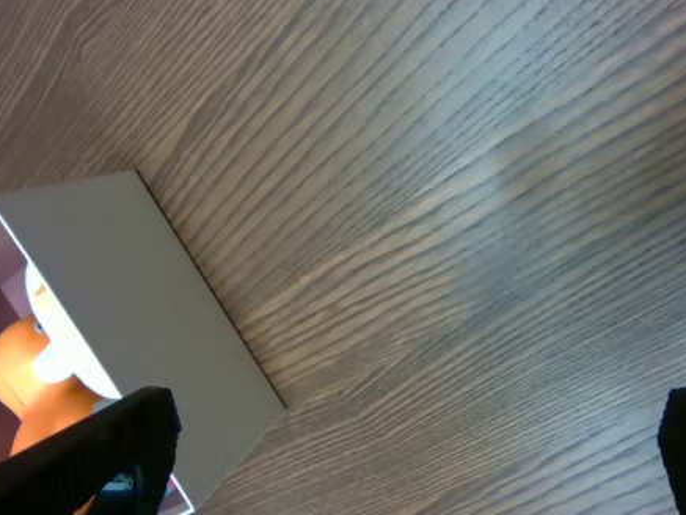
Ignoring sideways offset, the box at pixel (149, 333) is ahead of the fingertips along the gripper's axis by 15.9 cm.
With respect to the fingers, the box is located on the left.
